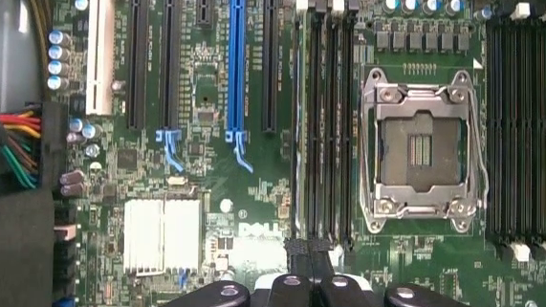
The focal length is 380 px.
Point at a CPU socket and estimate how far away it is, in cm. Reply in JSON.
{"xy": [422, 166], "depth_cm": 23.6}
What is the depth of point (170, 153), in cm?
22.2
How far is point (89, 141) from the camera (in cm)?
23.1
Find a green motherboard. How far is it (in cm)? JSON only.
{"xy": [239, 227], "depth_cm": 23.3}
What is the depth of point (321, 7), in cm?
22.0
